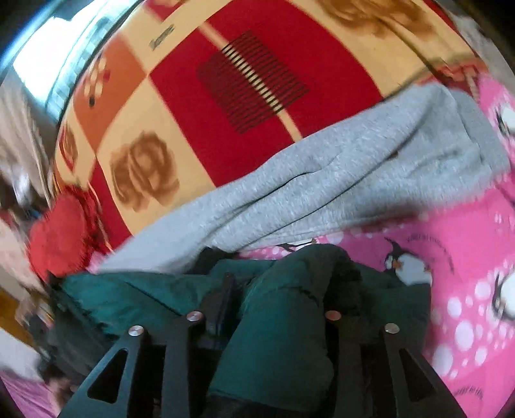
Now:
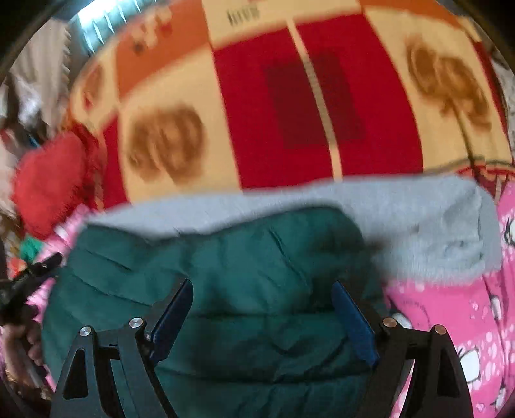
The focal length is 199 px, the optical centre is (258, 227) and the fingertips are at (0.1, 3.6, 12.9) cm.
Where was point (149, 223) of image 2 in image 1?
[151, 247]
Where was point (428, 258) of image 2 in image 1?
[419, 181]
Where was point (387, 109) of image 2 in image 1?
[319, 55]
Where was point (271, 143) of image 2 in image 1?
[224, 134]
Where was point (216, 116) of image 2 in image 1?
[172, 131]
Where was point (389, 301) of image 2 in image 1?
[390, 243]
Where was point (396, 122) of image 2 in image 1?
[333, 63]
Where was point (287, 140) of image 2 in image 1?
[237, 125]
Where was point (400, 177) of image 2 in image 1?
[360, 112]
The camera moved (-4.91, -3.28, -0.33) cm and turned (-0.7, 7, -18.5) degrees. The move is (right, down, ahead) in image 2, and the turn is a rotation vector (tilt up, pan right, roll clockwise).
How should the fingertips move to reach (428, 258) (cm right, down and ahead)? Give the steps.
Match in image 1: (419, 181)
Lens distortion: too large to triangulate
Depth by eye ≈ 16.1 cm
Right of the camera ≈ 19.1 cm
Down from the camera ≈ 3.6 cm
Offset = (right, down, depth) − fingertips = (19.1, 3.6, 16.1) − (0.1, 3.6, 12.9) = (19.0, 0.0, 3.2) cm
Would the fingertips close on that exact spot? no
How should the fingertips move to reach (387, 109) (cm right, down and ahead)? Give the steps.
Match in image 1: (319, 55)
Lens distortion: too large to triangulate
Depth by eye ≈ 18.7 cm
Right of the camera ≈ 17.0 cm
Down from the camera ≈ -15.6 cm
Offset = (right, down, depth) − fingertips = (17.0, -15.6, 18.7) − (0.1, 3.6, 12.9) = (16.9, -19.2, 5.8) cm
Would the fingertips close on that exact spot? no
